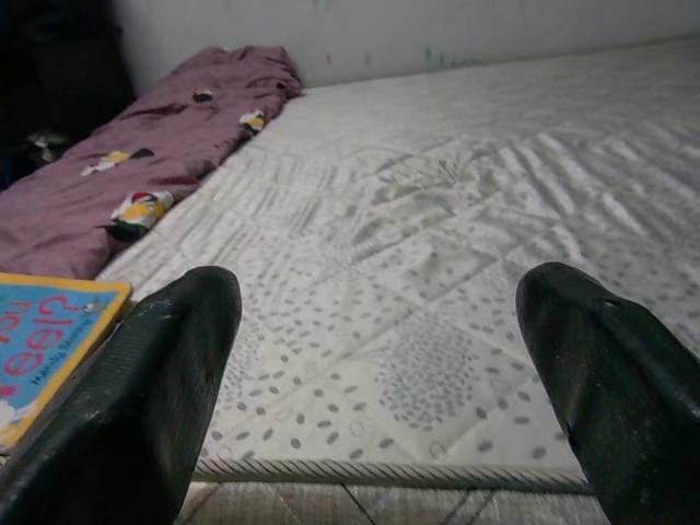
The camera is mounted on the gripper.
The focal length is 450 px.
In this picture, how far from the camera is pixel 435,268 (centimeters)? Close to 39 cm.
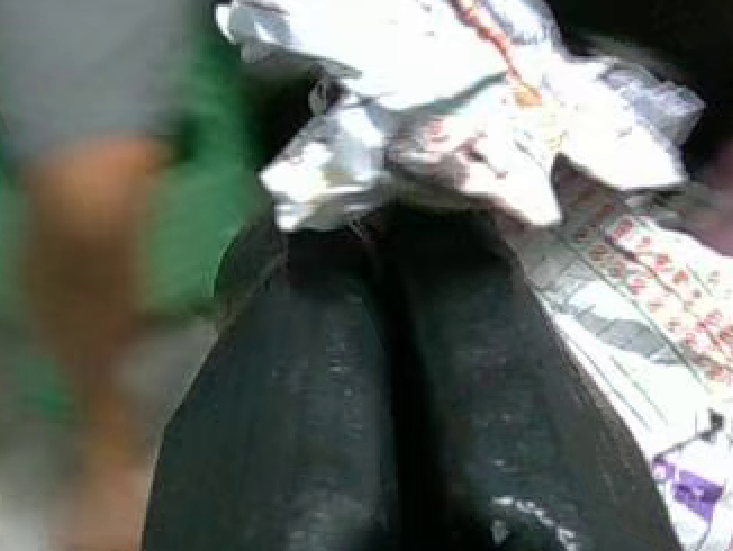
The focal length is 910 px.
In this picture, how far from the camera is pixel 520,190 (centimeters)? Close to 8 cm.
